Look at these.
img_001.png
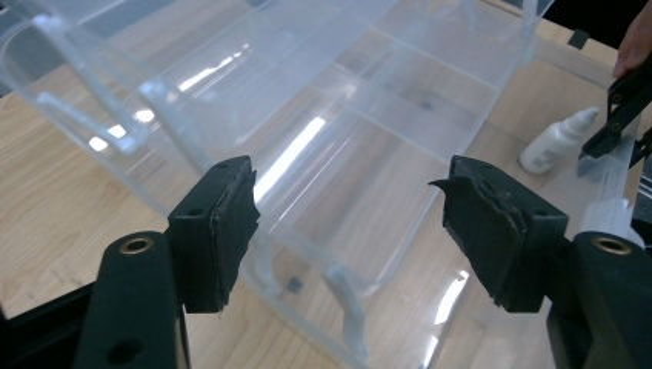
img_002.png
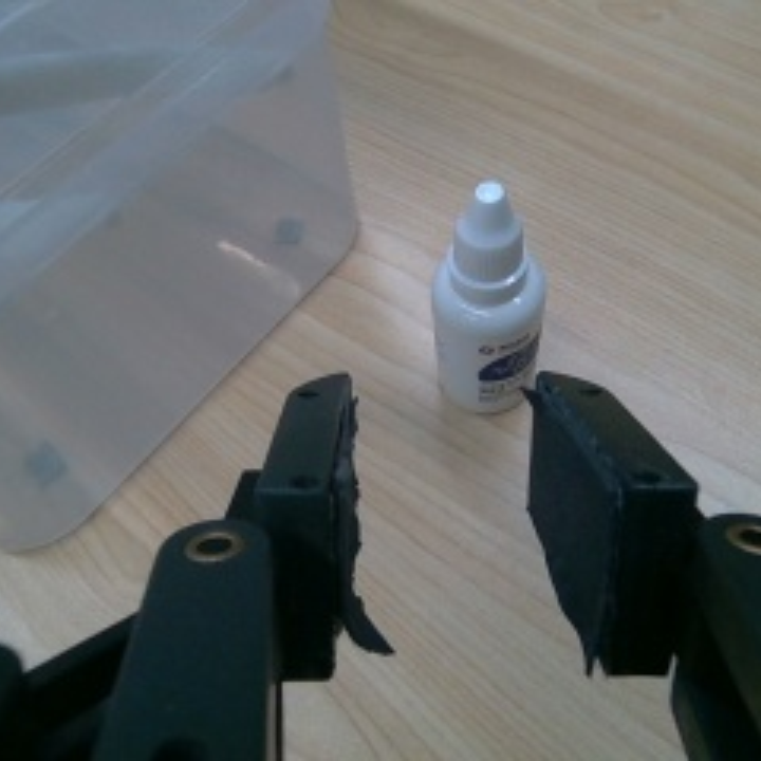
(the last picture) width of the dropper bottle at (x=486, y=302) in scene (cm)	2.9
